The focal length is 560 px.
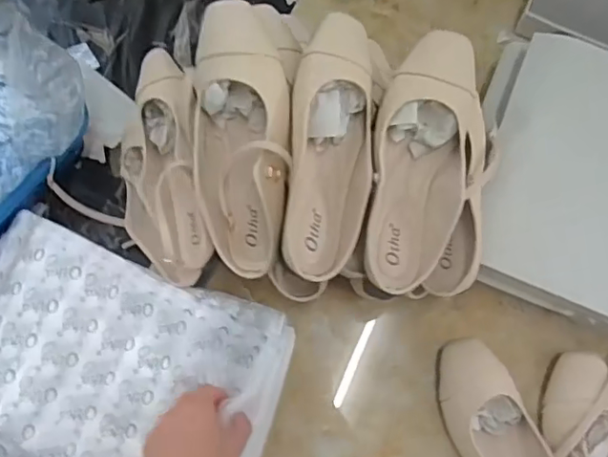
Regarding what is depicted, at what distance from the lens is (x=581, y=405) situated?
54.9 cm

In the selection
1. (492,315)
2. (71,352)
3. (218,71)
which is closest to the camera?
(218,71)

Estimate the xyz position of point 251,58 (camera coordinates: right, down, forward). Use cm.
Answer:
(-4.5, -14.4, 49.1)

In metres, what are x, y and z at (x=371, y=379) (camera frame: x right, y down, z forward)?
(0.073, 0.164, 0.604)

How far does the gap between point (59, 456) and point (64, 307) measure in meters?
0.14

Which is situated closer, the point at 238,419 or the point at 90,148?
the point at 238,419

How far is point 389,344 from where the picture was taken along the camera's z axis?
2.007ft

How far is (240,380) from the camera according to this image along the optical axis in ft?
1.85

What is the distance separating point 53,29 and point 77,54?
48 millimetres

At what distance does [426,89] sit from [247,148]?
0.16 m

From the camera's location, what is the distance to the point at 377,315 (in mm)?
615

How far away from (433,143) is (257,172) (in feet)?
0.52

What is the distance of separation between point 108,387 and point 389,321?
301mm

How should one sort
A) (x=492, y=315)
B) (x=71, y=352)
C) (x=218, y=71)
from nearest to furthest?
(x=218, y=71) < (x=71, y=352) < (x=492, y=315)

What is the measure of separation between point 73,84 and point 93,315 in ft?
0.76

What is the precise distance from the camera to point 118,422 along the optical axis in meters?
0.55

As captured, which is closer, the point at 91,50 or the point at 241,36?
the point at 241,36

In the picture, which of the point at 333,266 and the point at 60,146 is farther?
the point at 60,146

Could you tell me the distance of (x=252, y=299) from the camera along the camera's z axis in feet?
1.99

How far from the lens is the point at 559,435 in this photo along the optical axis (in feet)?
1.79

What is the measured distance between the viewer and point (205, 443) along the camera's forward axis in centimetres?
47.9

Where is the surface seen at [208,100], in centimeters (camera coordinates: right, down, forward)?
(-8.3, -10.9, 49.3)

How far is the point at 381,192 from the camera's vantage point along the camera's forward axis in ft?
1.67
